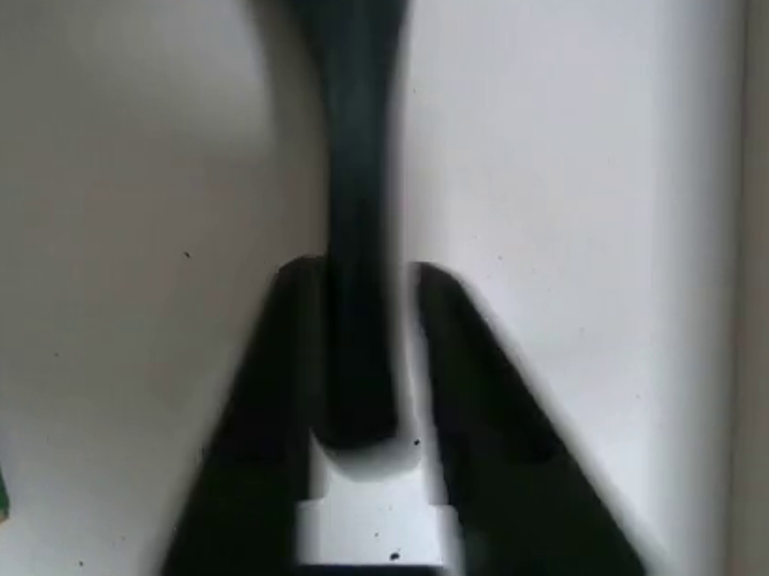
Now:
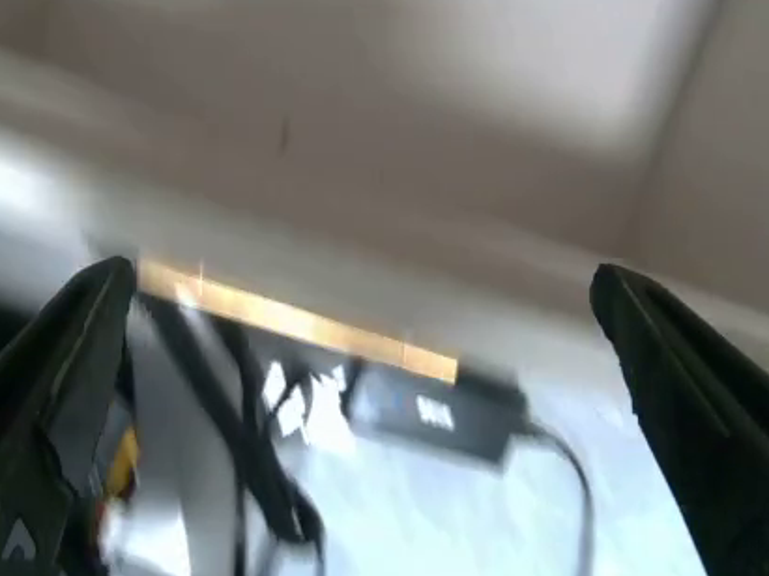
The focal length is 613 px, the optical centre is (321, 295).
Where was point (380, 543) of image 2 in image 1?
out of view
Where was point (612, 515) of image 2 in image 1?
out of view
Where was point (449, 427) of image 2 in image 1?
out of view
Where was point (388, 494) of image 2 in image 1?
out of view
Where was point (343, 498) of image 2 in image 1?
out of view
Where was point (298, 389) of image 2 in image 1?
out of view
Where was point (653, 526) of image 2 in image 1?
out of view
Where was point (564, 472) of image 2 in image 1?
out of view
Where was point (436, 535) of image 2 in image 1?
out of view
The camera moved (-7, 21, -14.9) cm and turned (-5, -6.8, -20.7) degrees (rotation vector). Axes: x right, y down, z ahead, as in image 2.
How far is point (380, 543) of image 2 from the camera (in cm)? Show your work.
In image 1: out of view, so can't triangulate
Estimated depth ~ 77.5 cm
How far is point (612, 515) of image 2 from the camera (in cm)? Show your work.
In image 1: out of view, so can't triangulate
Estimated depth ~ 76.3 cm
